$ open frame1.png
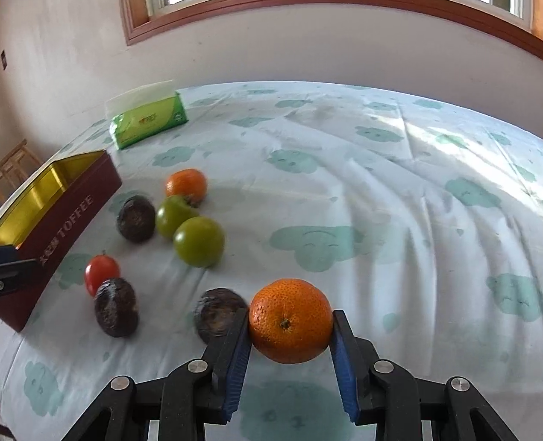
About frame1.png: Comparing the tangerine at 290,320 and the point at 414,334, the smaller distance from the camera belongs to the tangerine at 290,320.
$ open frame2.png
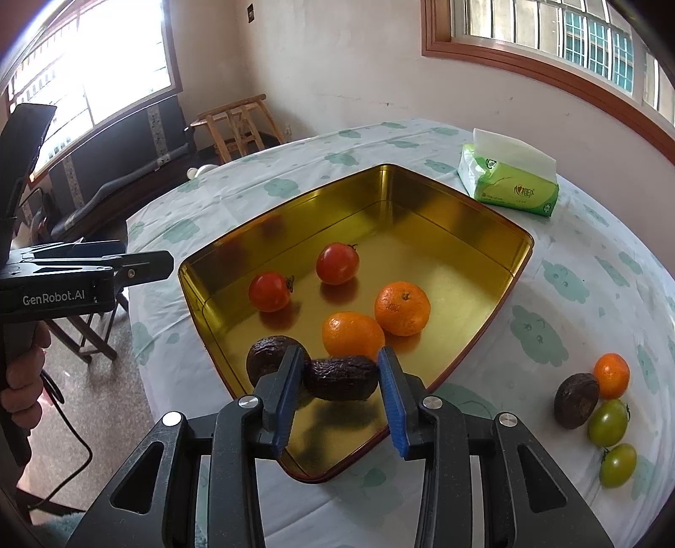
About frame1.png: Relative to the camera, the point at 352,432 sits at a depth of 0.095 m.
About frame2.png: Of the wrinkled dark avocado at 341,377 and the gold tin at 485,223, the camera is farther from the gold tin.
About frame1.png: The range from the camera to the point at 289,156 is 0.290 m.
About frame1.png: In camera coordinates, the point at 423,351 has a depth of 0.119 m.
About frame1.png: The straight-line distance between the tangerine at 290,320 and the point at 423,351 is 0.090 m.
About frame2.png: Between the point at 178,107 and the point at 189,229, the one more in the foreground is the point at 189,229.
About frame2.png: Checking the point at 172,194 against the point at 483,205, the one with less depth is the point at 483,205.
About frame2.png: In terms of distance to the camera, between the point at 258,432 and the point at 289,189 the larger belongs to the point at 289,189.
